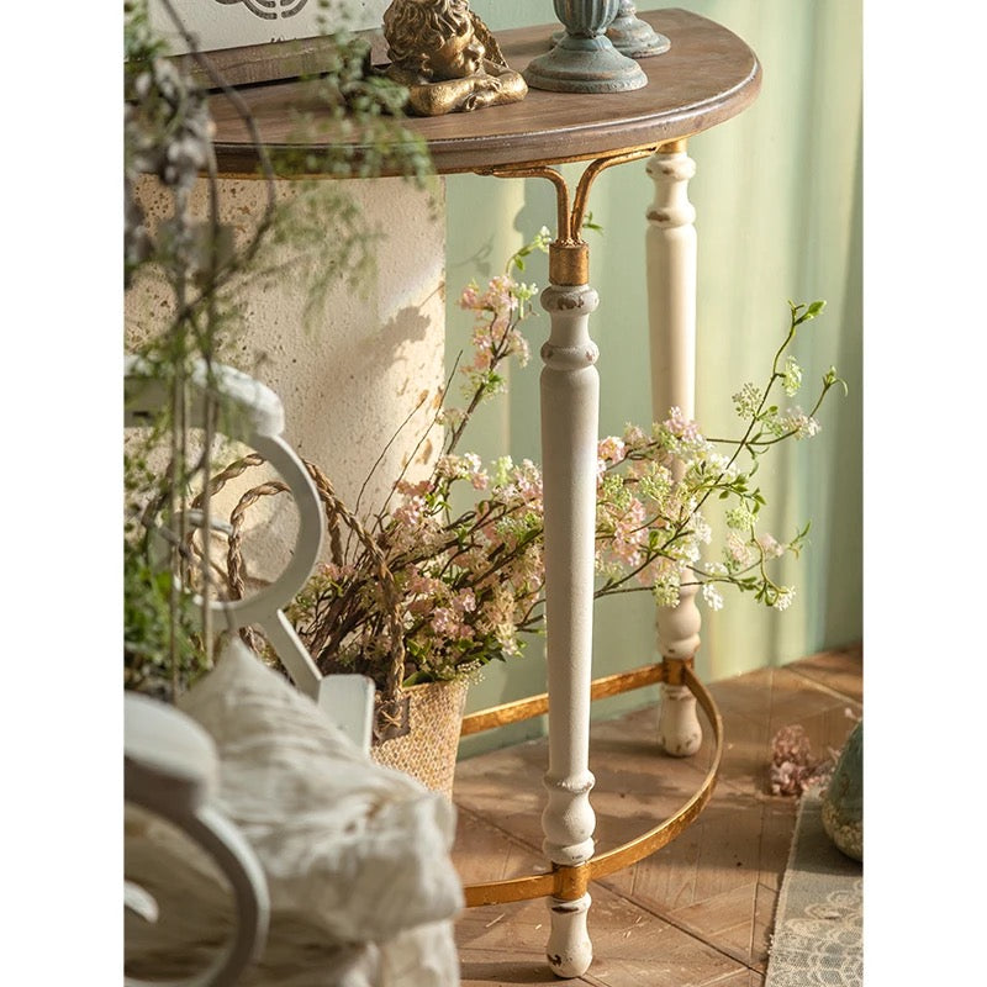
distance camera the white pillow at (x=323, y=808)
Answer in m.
~1.841 m.

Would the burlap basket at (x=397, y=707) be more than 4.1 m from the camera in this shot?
No.

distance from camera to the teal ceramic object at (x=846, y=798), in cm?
~282.2 cm.

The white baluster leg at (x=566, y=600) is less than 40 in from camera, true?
No.

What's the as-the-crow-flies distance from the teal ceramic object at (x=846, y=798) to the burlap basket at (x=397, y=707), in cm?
~59.0 cm.

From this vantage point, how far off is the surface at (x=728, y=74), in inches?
~96.3 in.

